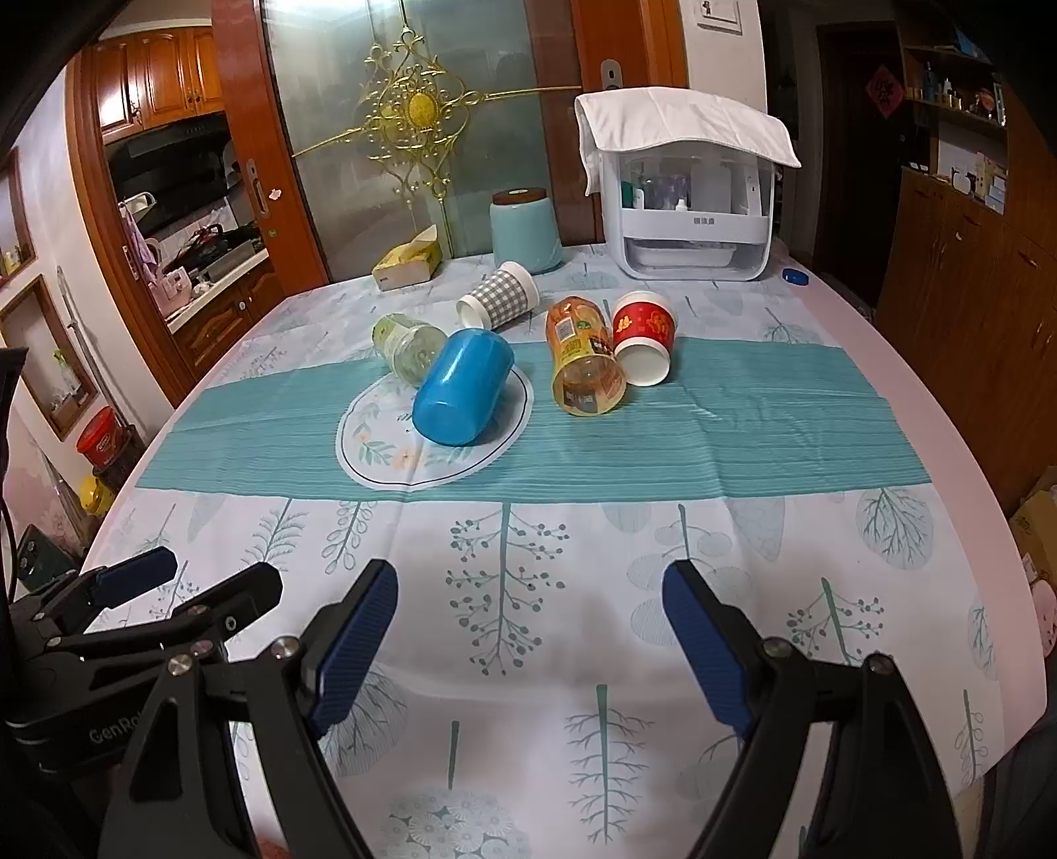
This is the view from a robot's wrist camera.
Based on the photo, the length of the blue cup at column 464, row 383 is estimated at 115 millimetres.
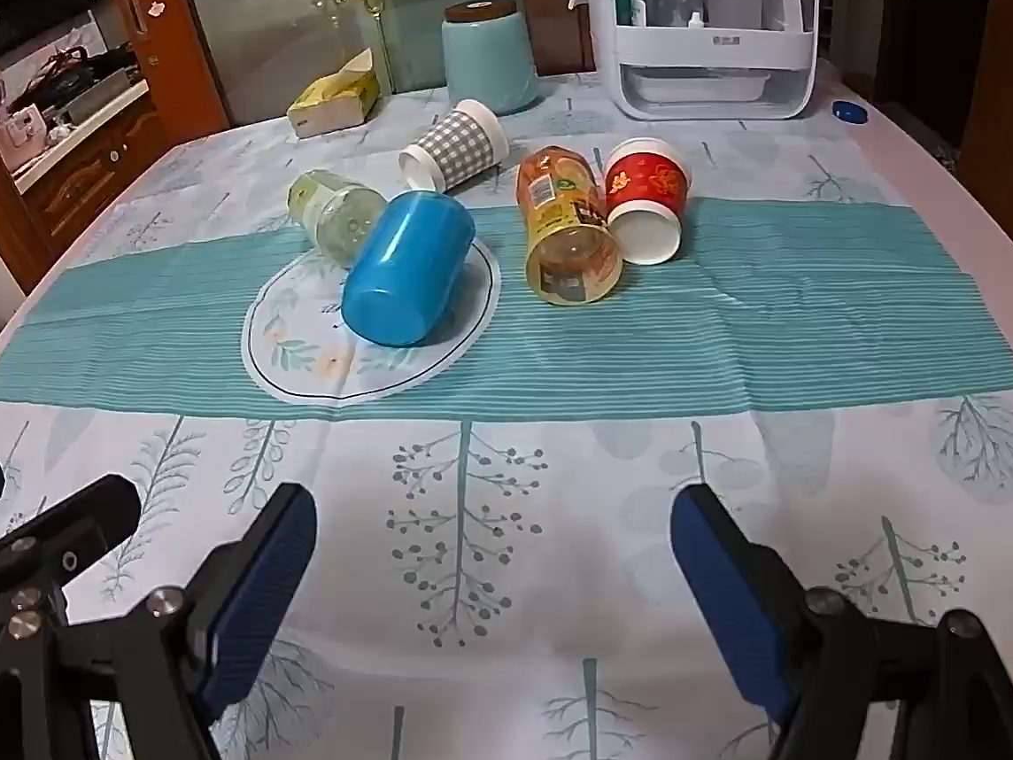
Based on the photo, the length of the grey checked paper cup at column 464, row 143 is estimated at 101 millimetres.
